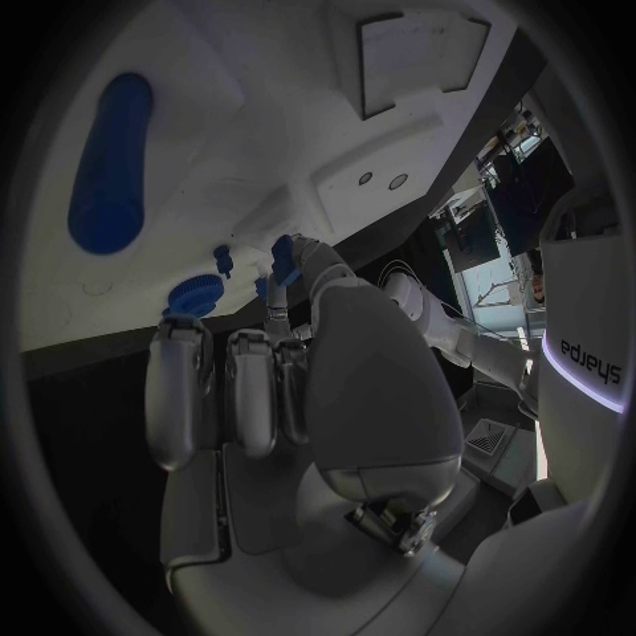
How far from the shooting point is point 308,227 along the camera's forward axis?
168mm

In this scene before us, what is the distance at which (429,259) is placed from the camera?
106.3 cm

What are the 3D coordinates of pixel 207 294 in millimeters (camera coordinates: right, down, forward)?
(-109, -18, 162)

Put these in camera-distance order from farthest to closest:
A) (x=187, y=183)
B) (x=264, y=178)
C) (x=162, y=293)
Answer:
(x=162, y=293)
(x=264, y=178)
(x=187, y=183)

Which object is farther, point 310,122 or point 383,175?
point 383,175

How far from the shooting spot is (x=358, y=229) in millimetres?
246

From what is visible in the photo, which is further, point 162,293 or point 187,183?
point 162,293

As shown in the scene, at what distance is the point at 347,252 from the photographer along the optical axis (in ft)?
1.183

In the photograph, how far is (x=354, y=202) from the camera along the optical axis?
16.0cm

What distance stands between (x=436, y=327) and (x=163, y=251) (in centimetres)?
49.9

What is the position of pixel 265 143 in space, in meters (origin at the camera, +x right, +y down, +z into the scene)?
(-0.025, -0.071, 0.073)

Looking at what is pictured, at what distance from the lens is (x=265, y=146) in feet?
0.243

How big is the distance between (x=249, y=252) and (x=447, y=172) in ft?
0.943

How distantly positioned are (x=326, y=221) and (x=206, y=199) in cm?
13.0

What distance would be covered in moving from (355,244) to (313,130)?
0.890 feet

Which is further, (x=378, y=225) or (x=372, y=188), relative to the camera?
(x=378, y=225)

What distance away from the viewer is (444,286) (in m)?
1.057

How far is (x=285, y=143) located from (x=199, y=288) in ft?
0.424

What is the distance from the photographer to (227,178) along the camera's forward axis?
80mm

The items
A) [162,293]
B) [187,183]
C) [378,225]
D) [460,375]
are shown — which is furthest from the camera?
[460,375]

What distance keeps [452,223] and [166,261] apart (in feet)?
5.252

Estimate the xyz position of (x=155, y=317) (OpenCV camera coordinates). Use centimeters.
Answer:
(-18.5, 0.1, 15.7)

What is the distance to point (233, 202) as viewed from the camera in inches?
3.89
